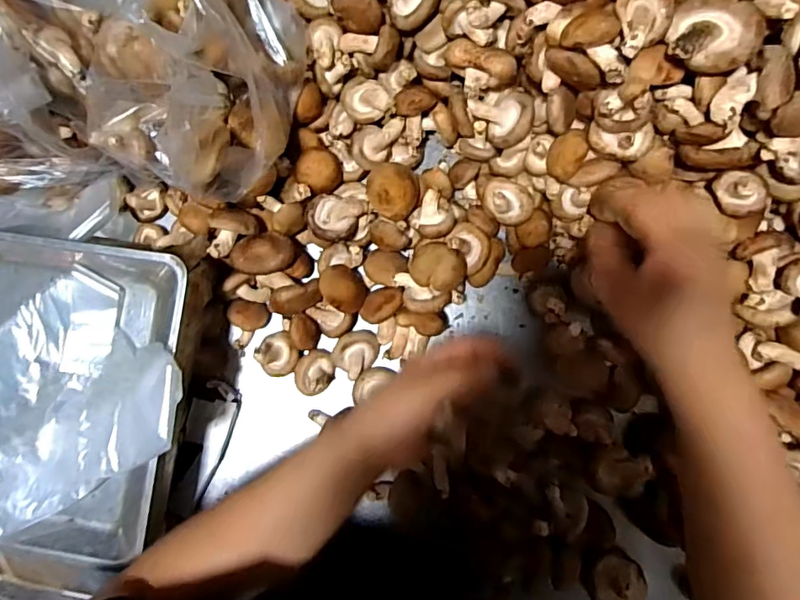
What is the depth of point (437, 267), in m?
0.457
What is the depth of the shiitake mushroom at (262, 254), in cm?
48.8
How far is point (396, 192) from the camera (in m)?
0.465
